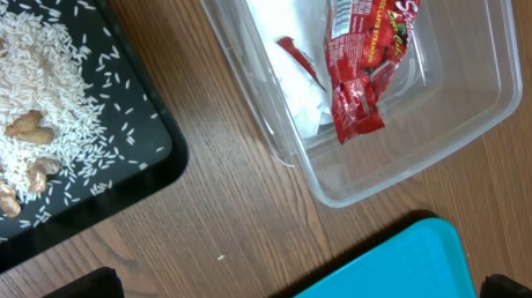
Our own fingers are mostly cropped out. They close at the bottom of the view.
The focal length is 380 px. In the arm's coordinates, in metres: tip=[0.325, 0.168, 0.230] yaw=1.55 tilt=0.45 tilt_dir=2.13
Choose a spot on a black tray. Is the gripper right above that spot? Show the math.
Black tray: pixel (1, 241)
Spot straight below the gripper: (194, 138)
Gap right in the image ≈ -0.142 m
Gap up in the image ≈ -0.070 m
Image right, in the arm's axes = (cos(yaw), sin(yaw)) = (cos(1.55), sin(1.55)) = (0.021, 1.000)
Image up, in the arm's axes = (-sin(yaw), cos(yaw)) = (-1.000, 0.021)
Move = gap right · image right + gap up · image up = -0.142 · (0.021, 1.000) + (-0.070) · (-1.000, 0.021) = (0.067, -0.143) m
Target = tip + move = (0.325, 0.168) + (0.067, -0.143) = (0.392, 0.025) m
Length of the move = √(0.067² + (-0.143)²) = 0.158 m
Lined up (within 0.02 m)? 0.158 ≥ 0.02, so no
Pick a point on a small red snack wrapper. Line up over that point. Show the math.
Small red snack wrapper: pixel (374, 9)
Spot straight below the gripper: (194, 138)
Gap right in the image ≈ 0.121 m
Gap up in the image ≈ 0.100 m
Image right, in the arm's axes = (cos(yaw), sin(yaw)) = (cos(1.55), sin(1.55)) = (0.021, 1.000)
Image up, in the arm's axes = (-sin(yaw), cos(yaw)) = (-1.000, 0.021)
Move = gap right · image right + gap up · image up = 0.121 · (0.021, 1.000) + 0.100 · (-1.000, 0.021) = (-0.097, 0.123) m
Target = tip + move = (0.325, 0.168) + (-0.097, 0.123) = (0.228, 0.291) m
Length of the move = √((-0.097)² + 0.123²) = 0.157 m
Lined up already (within 0.02 m)? 0.157 ≥ 0.02, so no
